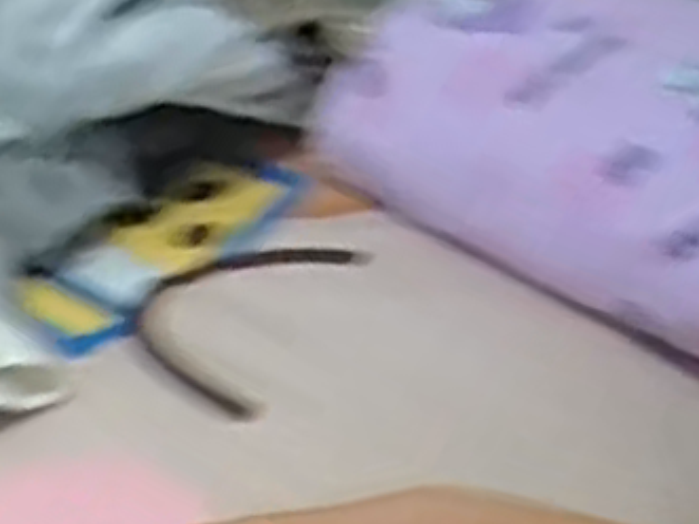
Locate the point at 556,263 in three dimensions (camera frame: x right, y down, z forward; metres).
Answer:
(0.107, 0.001, 0.666)

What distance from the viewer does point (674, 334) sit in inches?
25.06

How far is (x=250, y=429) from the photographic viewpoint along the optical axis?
62.0 centimetres

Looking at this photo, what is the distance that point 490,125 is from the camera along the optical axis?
0.697 metres

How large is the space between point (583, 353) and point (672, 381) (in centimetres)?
4.6

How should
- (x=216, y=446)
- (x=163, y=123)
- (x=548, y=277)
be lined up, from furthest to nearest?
(x=163, y=123), (x=548, y=277), (x=216, y=446)

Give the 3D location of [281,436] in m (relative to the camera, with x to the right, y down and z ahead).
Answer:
(-0.032, 0.083, 0.617)

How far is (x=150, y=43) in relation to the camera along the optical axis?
710 millimetres

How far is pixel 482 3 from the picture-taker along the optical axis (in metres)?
0.779

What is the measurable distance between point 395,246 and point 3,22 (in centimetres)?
23.9

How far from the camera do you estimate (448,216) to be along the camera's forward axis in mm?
713

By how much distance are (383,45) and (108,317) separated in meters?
0.223

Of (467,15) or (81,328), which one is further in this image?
(467,15)

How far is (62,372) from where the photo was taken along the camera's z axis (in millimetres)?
626

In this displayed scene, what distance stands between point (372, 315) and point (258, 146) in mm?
146

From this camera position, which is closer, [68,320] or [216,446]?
[216,446]

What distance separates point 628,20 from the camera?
718 mm

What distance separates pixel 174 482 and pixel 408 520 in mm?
174

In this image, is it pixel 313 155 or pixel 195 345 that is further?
pixel 313 155

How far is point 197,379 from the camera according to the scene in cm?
63.8

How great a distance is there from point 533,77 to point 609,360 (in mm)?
163

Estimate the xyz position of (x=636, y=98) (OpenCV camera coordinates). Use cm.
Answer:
(14.6, -8.3, 65.2)

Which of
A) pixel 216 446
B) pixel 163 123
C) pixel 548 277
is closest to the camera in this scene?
pixel 216 446
